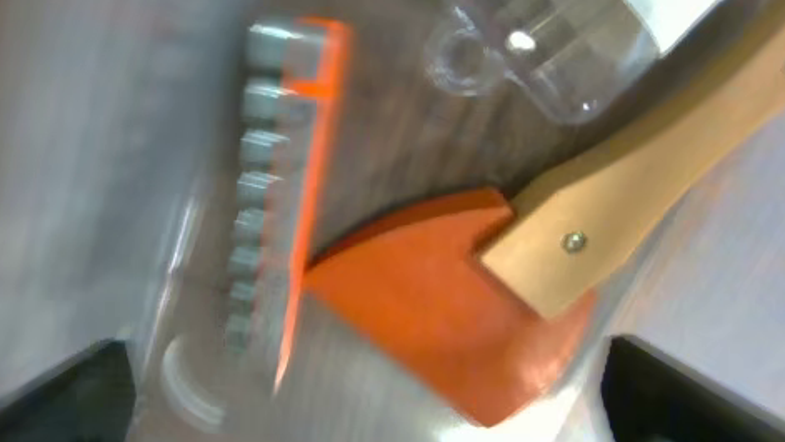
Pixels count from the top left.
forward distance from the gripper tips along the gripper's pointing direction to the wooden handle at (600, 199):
6.8 centimetres
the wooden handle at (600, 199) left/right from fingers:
Right: 6.7 centimetres
